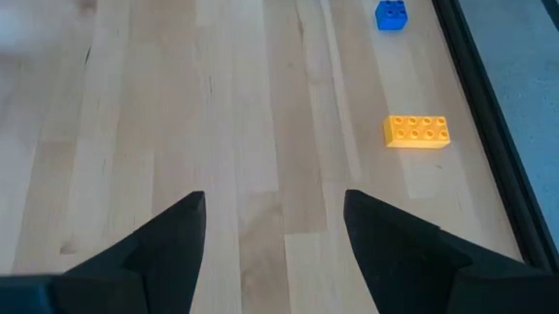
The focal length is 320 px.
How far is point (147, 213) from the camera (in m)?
0.343
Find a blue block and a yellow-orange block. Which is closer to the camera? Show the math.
Blue block: pixel (391, 14), depth ≈ 41.5 cm
Yellow-orange block: pixel (413, 131), depth ≈ 35.2 cm
Comparison: 35.2 < 41.5
Answer: yellow-orange block
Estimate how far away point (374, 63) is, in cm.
41.1
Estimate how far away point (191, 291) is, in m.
0.088
